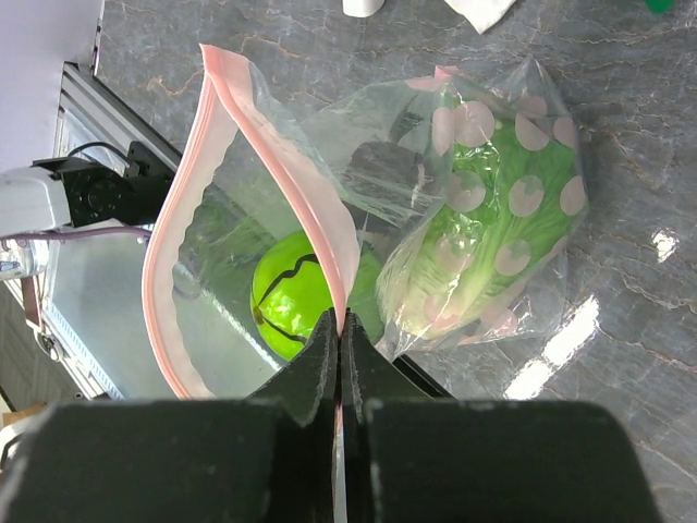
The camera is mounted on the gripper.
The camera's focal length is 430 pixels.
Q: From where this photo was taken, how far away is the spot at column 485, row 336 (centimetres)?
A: 35.1 centimetres.
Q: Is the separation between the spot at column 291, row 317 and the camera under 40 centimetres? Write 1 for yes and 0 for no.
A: 1
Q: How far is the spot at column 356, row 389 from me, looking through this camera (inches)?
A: 3.3 inches.
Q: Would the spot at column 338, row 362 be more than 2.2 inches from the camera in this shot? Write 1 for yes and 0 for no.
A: 1
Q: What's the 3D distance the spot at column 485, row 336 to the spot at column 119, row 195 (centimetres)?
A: 41.9 centimetres.
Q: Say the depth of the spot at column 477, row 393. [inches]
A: 15.3 inches.
